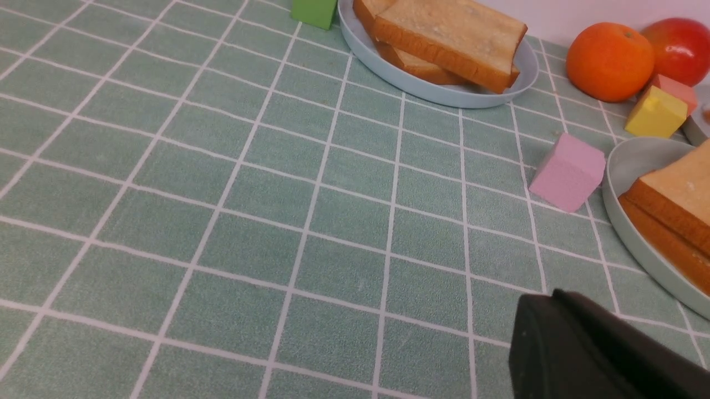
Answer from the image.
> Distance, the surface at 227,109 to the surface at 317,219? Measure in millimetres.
Approximately 103 mm.
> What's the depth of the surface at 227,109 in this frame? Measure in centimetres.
Approximately 32.4 cm.
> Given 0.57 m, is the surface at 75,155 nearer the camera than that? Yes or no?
Yes.
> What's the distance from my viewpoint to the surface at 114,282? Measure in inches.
Approximately 8.8 in.
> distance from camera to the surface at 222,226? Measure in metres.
Approximately 0.260 m.
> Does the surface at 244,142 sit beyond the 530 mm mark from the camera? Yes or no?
No.
